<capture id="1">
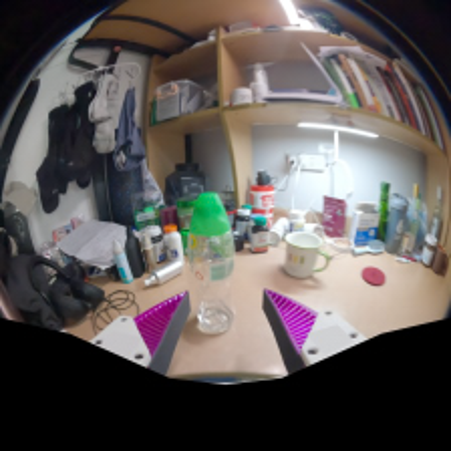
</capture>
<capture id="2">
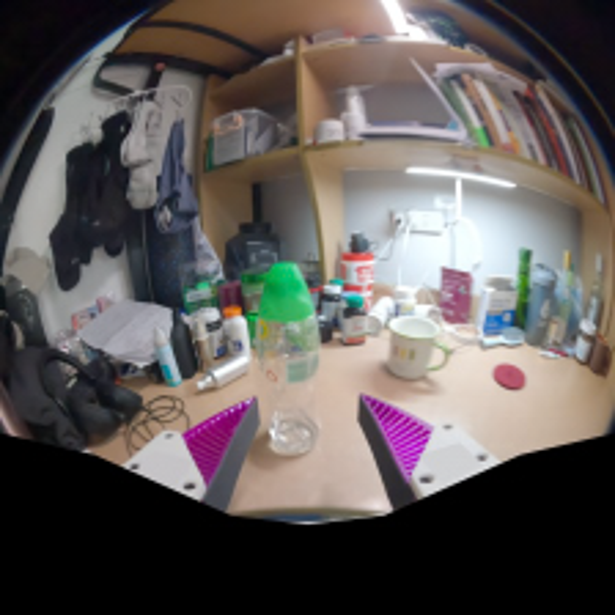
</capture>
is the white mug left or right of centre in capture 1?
right

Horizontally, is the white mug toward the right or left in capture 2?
right

